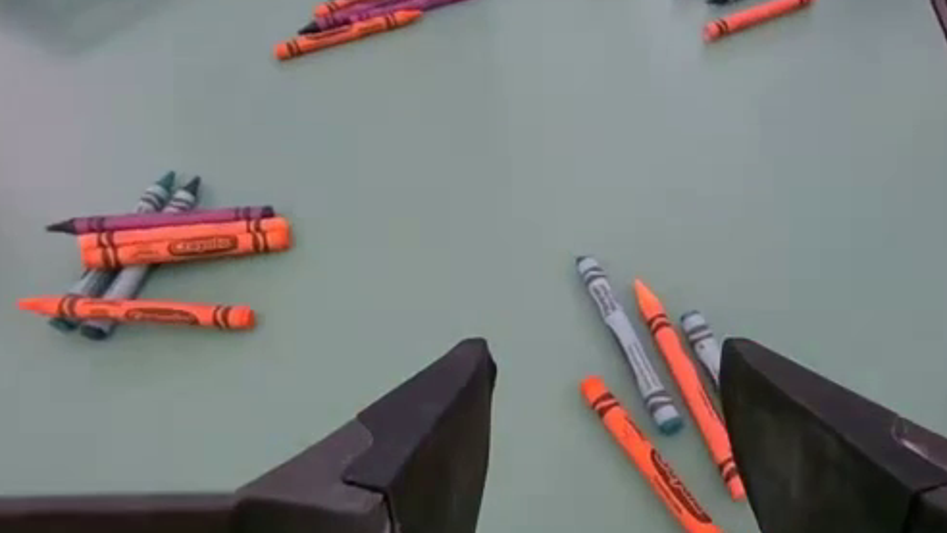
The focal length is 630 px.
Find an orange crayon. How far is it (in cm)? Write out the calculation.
Location: (220, 316)
Edges: (18, 304), (254, 317)
Span in pixels = √((254 - 18)² + (317 - 304)²) = 236 px
True span ≈ 9.8 cm
Distance from the camera = focal length × true span / span in pixels = 630 × 9.8 / 236 = 26.2 cm
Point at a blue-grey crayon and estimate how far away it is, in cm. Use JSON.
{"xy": [655, 397], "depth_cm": 22.7}
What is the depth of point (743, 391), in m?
0.09
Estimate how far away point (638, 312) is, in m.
0.26
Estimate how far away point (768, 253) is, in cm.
27.1
